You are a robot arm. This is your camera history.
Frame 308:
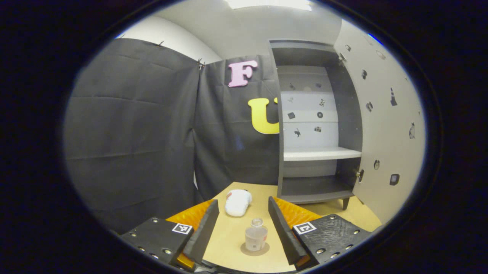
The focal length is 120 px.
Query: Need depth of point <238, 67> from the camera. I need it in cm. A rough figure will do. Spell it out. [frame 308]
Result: one hundred two centimetres
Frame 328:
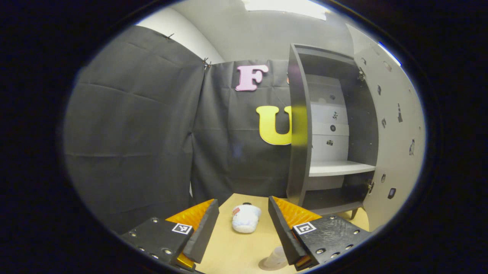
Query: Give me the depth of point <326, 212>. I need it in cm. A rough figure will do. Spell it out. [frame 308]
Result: thirty-nine centimetres
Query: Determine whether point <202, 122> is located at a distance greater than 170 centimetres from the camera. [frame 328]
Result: no
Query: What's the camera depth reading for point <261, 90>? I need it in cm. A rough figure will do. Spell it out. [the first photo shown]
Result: ninety-four centimetres
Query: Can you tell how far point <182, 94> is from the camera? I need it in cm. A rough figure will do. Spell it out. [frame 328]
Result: eighty-five centimetres
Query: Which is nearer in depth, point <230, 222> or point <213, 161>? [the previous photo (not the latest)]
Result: point <230, 222>
